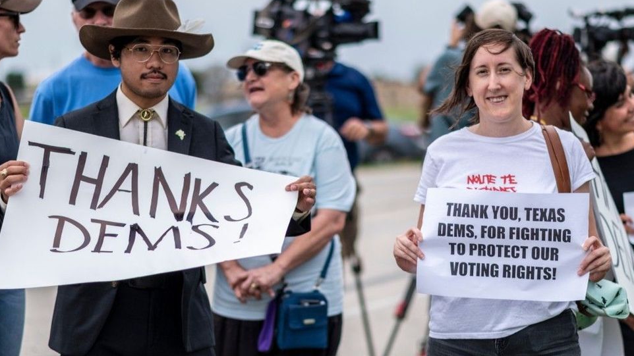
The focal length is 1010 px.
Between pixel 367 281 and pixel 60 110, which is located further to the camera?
pixel 367 281

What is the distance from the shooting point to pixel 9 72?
22.0m

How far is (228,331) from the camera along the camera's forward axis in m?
4.40

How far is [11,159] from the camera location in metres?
3.84

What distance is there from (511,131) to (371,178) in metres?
19.6

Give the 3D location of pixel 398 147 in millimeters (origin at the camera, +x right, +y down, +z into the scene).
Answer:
(2149, -818, 26621)

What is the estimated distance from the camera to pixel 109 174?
10.7ft

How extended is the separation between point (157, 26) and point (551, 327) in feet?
5.23

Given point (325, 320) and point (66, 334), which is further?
point (325, 320)

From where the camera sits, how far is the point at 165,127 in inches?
133

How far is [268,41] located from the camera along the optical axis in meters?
4.71

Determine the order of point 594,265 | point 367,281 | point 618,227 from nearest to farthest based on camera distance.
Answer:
point 594,265
point 618,227
point 367,281

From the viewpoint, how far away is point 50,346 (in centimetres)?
327

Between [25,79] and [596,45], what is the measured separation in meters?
21.5

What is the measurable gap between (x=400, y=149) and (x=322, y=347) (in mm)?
22442

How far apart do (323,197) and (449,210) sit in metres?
1.38

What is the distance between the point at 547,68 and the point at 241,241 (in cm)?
146

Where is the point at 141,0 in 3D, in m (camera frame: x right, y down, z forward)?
(-0.58, -0.58, 3.31)

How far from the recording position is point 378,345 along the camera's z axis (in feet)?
23.4

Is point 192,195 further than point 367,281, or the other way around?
point 367,281

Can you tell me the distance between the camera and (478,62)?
10.7 feet

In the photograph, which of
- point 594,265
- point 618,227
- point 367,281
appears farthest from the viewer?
point 367,281

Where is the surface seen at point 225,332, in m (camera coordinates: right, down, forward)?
(-0.40, 0.68, 4.40)
